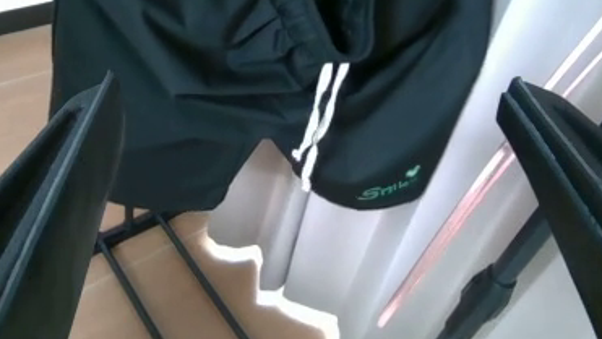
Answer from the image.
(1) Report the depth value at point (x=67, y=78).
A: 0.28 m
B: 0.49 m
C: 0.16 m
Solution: B
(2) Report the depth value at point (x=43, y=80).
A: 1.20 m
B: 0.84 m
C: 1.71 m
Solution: C
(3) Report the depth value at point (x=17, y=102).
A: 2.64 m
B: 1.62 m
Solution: B
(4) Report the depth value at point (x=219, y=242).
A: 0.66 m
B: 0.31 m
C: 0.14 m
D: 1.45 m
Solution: D
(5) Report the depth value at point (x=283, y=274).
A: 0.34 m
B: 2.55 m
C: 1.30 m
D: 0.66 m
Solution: C
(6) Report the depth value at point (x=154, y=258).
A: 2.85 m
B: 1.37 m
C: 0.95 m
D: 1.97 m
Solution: B
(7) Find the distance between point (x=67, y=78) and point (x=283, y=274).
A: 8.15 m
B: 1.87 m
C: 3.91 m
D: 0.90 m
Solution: D
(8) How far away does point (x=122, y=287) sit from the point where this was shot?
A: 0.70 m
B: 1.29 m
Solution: B
